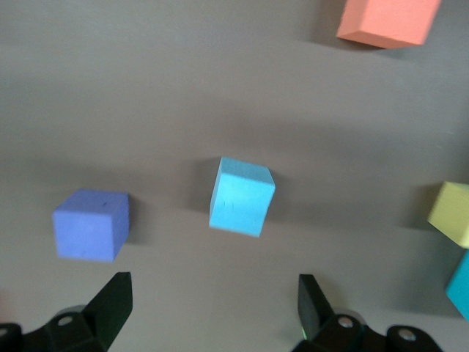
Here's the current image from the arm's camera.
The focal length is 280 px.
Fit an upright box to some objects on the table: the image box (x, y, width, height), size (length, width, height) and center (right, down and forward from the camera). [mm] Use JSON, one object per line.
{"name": "light blue cube", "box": [210, 157, 66, 80], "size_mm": [67, 61, 59], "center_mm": [5, 20, 329]}
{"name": "light blue cube", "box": [53, 189, 77, 73], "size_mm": [66, 64, 60], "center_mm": [-165, 55, 340]}

